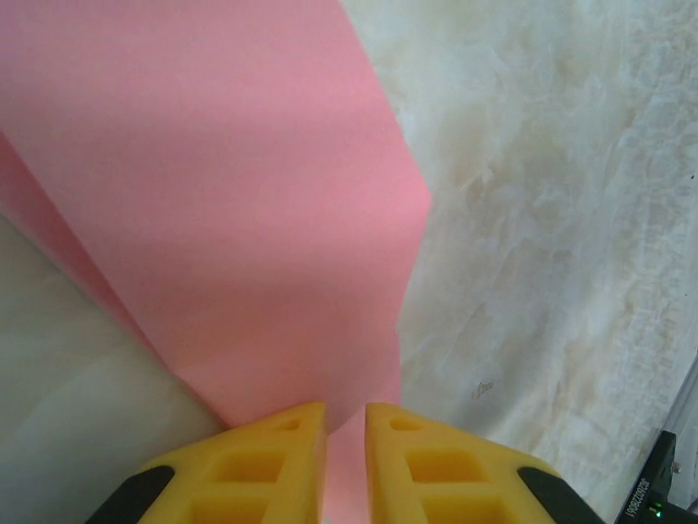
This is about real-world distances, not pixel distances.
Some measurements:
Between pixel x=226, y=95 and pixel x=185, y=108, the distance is 0.007 meters.
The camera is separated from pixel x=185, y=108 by 0.065 meters.
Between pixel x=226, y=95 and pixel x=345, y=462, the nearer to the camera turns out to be pixel x=226, y=95.
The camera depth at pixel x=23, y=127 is 0.052 meters.
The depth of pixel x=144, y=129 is 0.061 meters.
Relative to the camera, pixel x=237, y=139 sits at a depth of 0.071 meters.
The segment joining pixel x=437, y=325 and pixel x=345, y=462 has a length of 0.045 meters.
